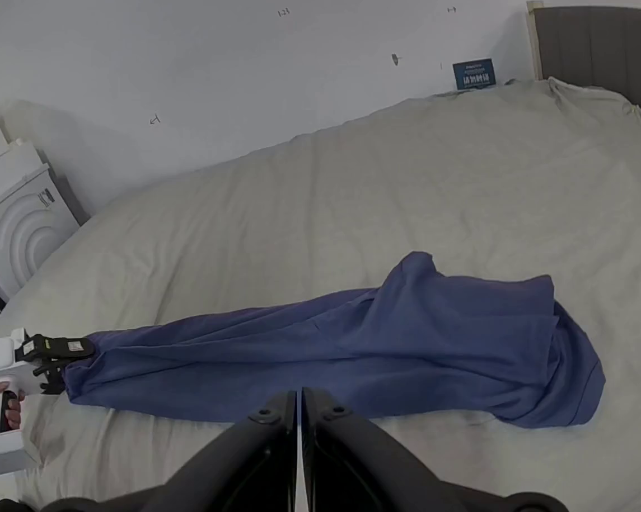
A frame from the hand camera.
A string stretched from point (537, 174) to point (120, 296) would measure 78.0 centimeters.
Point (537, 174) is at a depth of 44.9 centimeters.
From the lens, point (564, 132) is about 52.3 centimeters away.
